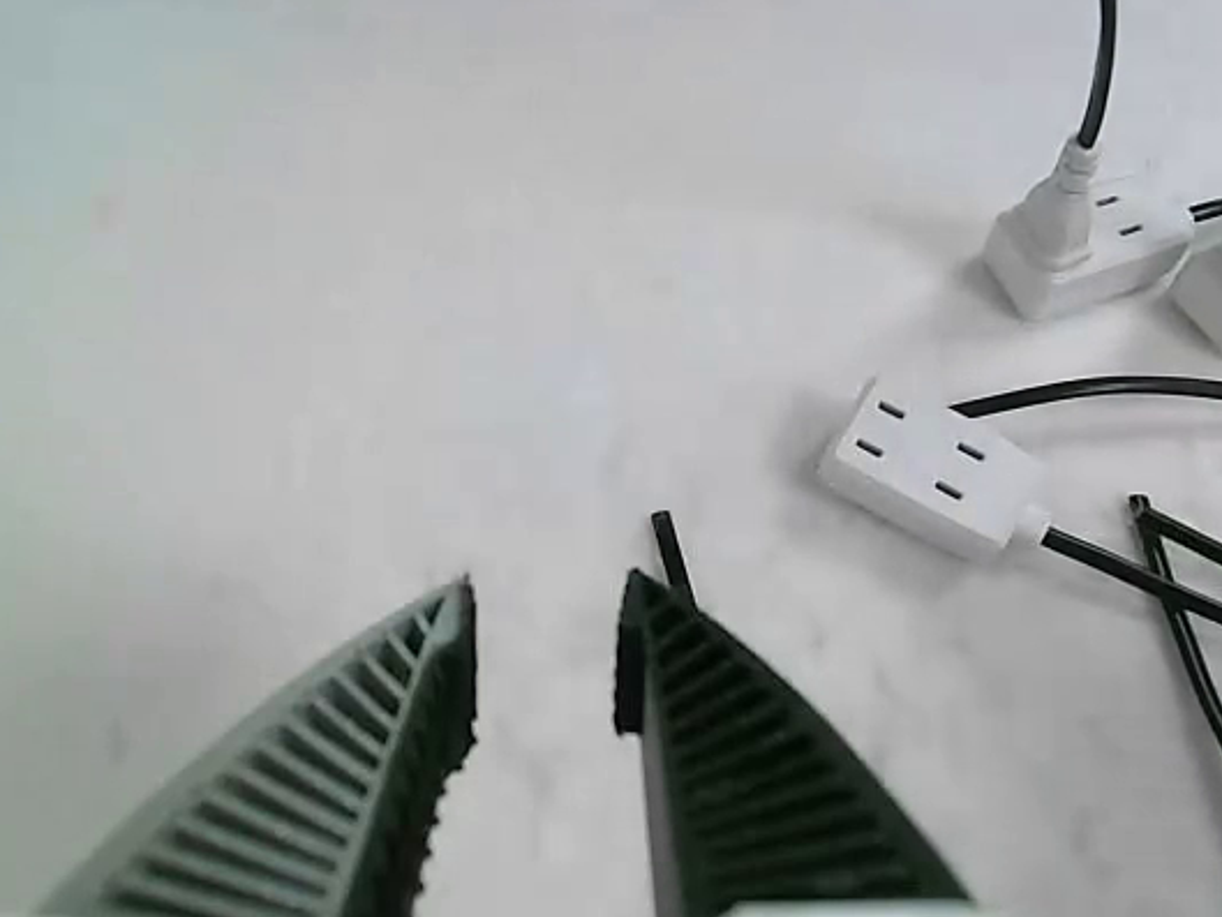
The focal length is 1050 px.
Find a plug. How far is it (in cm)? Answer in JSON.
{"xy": [932, 470], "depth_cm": 24.1}
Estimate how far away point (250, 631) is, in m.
0.26
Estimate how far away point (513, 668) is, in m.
0.25
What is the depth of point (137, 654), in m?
0.26
